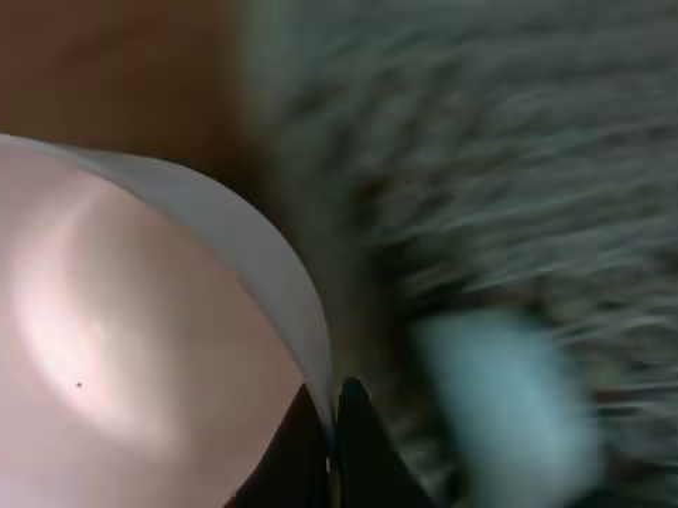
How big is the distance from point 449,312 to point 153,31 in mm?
350

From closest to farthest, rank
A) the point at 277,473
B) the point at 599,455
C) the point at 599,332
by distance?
1. the point at 277,473
2. the point at 599,455
3. the point at 599,332

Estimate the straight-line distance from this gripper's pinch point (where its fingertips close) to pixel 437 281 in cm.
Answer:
27.1

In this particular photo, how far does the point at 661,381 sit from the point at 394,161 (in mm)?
264

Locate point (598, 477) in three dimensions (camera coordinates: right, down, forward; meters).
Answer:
(0.181, 0.157, 0.325)

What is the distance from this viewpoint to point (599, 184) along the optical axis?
15.89 inches

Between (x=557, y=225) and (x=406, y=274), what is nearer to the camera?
(x=406, y=274)

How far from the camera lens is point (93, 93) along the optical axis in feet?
1.20

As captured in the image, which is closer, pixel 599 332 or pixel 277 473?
pixel 277 473

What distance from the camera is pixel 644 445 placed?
0.34 m

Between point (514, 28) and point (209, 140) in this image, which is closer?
point (209, 140)

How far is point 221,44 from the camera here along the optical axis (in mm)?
405

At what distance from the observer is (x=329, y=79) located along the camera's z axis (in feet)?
1.29

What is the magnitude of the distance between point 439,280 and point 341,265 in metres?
0.08

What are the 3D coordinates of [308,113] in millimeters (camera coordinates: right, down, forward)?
(-26, -118, 384)

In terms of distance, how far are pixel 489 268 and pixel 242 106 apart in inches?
9.61

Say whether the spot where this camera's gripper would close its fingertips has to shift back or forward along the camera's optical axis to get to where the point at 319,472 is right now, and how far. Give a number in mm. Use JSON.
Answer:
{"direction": "back", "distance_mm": 31}

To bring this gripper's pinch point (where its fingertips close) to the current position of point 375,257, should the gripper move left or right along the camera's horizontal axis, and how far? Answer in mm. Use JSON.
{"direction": "right", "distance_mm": 31}

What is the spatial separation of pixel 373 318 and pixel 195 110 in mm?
225

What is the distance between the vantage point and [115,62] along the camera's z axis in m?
0.38

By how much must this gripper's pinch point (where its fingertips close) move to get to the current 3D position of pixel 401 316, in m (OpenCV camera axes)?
(0.050, 0.012, 0.246)

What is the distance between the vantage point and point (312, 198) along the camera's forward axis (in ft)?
1.19

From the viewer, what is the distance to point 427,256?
0.36 m

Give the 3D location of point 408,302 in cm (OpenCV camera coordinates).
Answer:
(5.2, 3.6, 34.5)

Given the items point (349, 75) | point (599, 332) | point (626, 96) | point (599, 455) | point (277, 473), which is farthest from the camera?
point (626, 96)

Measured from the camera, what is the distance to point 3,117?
344 mm
